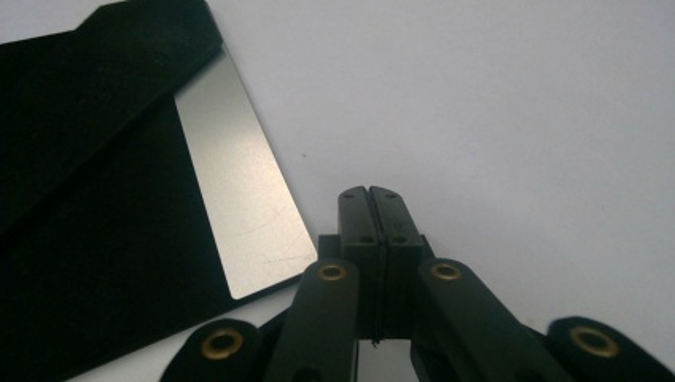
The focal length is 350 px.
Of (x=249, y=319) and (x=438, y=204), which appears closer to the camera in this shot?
(x=249, y=319)

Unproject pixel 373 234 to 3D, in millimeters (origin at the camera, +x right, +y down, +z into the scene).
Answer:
(8, 10, 78)

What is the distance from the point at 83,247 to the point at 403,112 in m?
0.131

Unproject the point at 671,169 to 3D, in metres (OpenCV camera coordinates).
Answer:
(0.136, -0.009, 0.140)

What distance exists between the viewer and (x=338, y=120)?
148mm

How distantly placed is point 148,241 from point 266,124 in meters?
0.063

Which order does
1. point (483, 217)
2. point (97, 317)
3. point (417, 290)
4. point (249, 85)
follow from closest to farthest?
point (417, 290) → point (97, 317) → point (483, 217) → point (249, 85)

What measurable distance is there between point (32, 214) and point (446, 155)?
15.4cm

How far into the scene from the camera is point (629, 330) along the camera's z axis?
0.351 feet

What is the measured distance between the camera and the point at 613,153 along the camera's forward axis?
14.3cm

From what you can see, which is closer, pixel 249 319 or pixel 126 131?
pixel 249 319

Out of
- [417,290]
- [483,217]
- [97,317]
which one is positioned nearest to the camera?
[417,290]

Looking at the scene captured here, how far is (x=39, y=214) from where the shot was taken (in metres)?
0.120

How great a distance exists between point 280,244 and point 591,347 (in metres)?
0.089

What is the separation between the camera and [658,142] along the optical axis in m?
0.148

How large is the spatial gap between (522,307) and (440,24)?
148 millimetres

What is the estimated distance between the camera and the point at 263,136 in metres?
0.143

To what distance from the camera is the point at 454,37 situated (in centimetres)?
18.1

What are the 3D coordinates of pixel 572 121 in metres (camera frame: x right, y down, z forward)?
(0.104, -0.031, 0.152)

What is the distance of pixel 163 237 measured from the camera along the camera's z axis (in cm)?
11.8

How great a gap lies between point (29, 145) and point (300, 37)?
0.411 ft

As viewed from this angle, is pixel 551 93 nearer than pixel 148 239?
No

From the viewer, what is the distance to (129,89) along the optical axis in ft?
0.487
